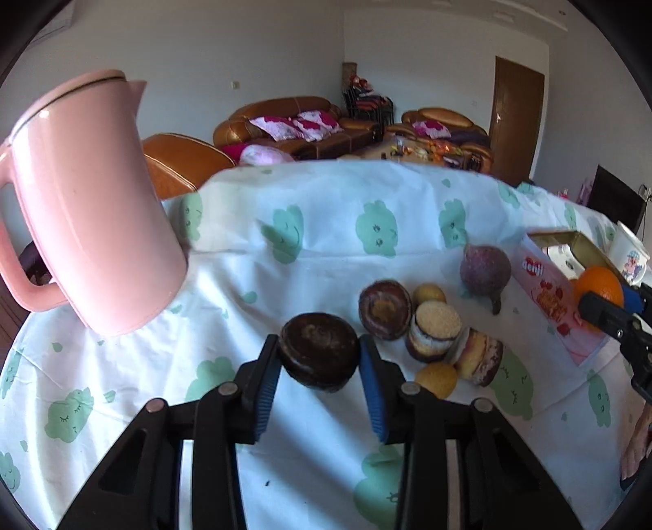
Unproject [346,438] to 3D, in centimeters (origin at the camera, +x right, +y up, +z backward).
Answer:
(1.6, -8.7, -11.6)

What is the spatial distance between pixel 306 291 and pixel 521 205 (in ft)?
1.01

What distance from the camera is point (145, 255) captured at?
17.3 cm

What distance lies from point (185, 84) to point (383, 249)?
2.49m

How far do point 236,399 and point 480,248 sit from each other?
20.8 centimetres

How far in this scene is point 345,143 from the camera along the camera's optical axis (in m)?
2.36

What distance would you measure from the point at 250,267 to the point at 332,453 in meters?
0.16

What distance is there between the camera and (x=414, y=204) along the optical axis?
0.25 metres

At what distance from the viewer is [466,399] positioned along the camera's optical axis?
0.13 m

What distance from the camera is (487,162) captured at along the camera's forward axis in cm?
240.4

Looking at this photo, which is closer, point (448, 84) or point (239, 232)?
point (239, 232)

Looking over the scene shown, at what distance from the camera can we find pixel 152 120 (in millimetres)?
1431

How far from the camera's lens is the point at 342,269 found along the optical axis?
0.740 ft

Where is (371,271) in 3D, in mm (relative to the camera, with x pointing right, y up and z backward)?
(47, 7, -223)

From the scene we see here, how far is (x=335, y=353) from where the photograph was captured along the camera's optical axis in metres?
0.10

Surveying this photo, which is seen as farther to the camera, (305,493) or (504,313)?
(504,313)

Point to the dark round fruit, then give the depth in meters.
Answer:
(319, 349), 0.103 meters

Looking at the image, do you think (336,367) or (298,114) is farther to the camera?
(298,114)
